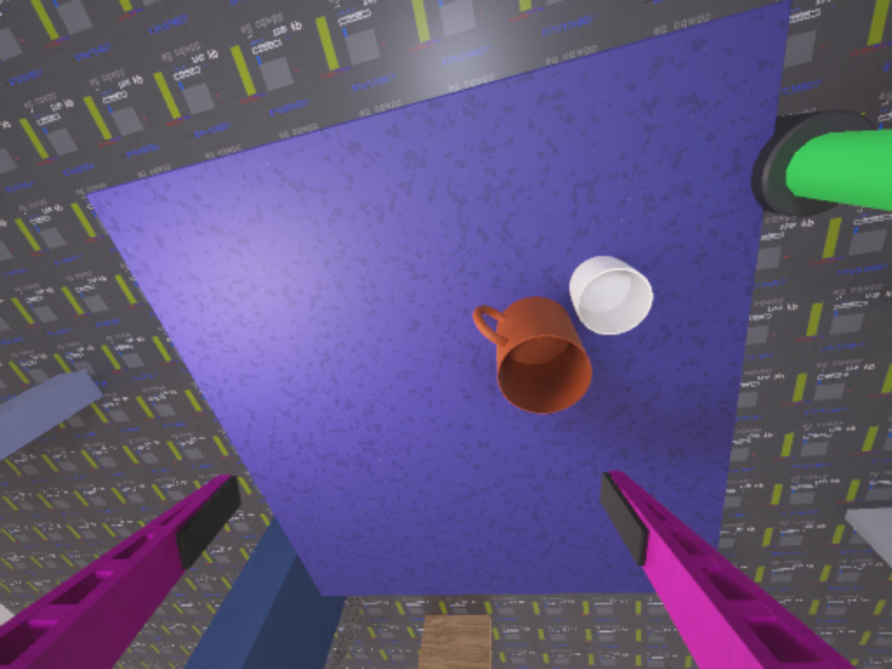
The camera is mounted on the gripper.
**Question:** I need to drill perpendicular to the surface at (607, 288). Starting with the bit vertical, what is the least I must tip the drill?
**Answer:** about 0 degrees

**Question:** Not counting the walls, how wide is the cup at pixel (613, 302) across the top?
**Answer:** about 7cm

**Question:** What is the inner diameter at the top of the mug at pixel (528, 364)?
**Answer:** about 9cm

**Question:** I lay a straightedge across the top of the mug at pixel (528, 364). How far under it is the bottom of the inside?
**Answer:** about 10cm

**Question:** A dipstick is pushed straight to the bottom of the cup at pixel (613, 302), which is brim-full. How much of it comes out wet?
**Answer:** about 5cm

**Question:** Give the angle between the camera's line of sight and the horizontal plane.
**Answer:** about 63 degrees

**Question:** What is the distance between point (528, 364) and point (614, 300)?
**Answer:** about 13cm

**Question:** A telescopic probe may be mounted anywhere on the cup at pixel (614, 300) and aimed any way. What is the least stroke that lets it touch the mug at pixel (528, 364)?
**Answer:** about 1cm

